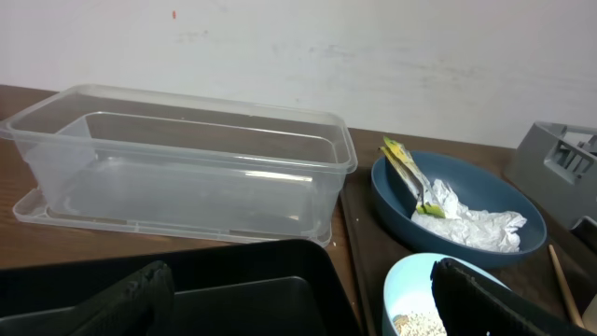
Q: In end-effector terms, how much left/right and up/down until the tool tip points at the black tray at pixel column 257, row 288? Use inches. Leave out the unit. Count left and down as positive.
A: +1.5, +5.6
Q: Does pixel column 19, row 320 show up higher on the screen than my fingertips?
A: no
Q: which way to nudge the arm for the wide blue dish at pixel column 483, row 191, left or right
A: right
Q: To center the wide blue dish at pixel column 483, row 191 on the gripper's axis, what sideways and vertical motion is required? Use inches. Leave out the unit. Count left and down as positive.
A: -9.8, +5.4
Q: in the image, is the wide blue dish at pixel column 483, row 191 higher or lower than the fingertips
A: higher
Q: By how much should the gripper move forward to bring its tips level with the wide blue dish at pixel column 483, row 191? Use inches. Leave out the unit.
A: 11.3
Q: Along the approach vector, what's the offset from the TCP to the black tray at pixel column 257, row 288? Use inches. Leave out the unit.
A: 4.9
